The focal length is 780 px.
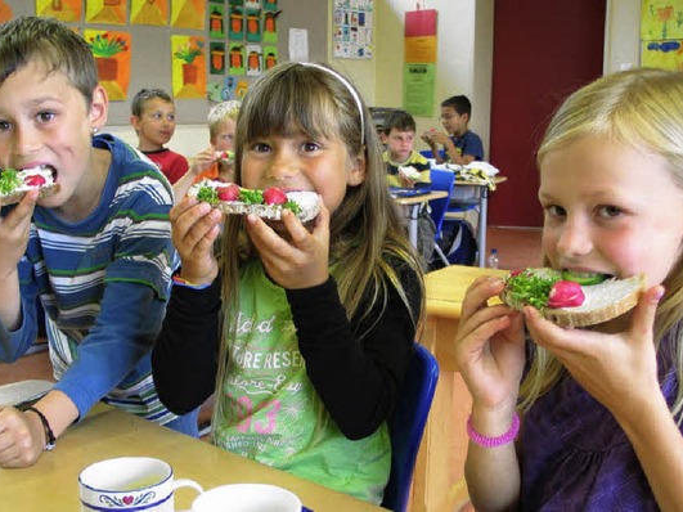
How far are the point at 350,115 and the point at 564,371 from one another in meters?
0.62

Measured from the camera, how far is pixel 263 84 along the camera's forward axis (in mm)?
1463

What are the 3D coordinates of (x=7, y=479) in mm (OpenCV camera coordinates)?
(-458, 306, 1072)

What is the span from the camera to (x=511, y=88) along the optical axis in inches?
355

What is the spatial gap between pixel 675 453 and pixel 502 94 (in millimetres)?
8579

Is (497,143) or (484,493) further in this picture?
(497,143)

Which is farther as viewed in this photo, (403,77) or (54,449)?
(403,77)

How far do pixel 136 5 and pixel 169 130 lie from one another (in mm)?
1565

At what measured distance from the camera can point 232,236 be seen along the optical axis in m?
1.52

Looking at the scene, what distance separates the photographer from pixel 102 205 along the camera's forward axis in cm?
151

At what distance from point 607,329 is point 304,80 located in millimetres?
709

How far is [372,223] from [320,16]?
260 inches

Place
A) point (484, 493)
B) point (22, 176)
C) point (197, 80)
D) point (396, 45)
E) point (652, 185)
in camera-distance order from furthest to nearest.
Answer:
point (396, 45) > point (197, 80) > point (22, 176) > point (484, 493) > point (652, 185)

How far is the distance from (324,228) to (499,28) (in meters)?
8.32

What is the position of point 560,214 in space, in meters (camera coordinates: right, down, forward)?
(0.29, -0.06, 1.04)

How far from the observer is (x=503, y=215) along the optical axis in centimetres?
927

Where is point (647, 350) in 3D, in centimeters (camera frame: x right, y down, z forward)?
(35, 11, 89)

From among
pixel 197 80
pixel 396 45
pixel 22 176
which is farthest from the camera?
pixel 396 45

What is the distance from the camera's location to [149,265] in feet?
4.70

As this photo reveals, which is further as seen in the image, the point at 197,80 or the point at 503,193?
the point at 503,193

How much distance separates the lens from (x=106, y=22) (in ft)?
19.1

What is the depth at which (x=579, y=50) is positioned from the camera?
8591 millimetres

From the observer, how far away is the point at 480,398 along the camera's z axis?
1.10 meters
